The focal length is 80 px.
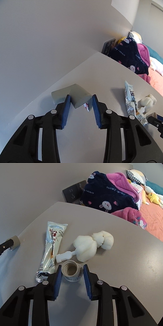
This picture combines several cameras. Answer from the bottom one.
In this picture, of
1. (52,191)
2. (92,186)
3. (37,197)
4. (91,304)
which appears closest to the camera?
(91,304)

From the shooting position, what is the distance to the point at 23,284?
13.6cm

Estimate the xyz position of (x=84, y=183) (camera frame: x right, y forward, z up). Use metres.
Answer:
(0.029, 0.357, 0.341)

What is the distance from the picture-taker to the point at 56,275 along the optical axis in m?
0.09

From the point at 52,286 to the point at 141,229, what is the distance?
0.21 m

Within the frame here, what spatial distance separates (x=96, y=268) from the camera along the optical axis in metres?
0.13

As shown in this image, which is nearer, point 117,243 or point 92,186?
point 117,243

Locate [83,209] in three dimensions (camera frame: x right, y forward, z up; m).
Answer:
(0.007, 0.237, 0.109)

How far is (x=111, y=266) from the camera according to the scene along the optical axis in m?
0.13

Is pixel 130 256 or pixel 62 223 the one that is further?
pixel 62 223

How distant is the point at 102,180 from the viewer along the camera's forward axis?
258 mm

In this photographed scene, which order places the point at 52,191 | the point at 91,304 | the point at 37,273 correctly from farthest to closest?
the point at 52,191, the point at 37,273, the point at 91,304

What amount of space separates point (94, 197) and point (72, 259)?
0.30 meters

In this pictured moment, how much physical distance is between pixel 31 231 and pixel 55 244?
0.15 meters

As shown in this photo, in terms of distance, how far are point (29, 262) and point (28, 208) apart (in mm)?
202

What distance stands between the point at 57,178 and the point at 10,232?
289 mm

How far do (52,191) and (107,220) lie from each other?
0.25 m

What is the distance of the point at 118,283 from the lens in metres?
0.11

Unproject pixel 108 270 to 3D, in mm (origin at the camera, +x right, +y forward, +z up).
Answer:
(47, 127, -44)

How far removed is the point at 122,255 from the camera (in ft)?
0.45

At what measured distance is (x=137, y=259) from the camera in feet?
0.41

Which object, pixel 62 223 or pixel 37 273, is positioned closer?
pixel 37 273

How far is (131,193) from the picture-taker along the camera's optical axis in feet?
0.79
